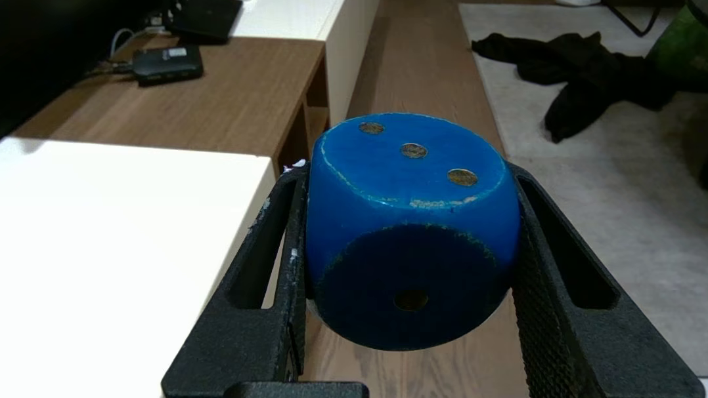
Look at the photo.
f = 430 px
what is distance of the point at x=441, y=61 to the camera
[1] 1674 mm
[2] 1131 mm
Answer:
1
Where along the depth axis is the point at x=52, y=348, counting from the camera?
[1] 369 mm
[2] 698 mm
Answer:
1
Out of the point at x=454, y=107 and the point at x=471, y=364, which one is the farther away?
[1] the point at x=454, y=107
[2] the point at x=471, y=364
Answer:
1
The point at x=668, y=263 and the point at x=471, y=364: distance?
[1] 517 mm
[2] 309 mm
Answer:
1
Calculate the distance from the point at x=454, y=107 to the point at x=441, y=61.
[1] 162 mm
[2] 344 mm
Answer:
2
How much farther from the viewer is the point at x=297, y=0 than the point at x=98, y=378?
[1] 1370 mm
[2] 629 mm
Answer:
2
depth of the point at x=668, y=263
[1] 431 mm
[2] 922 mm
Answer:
2
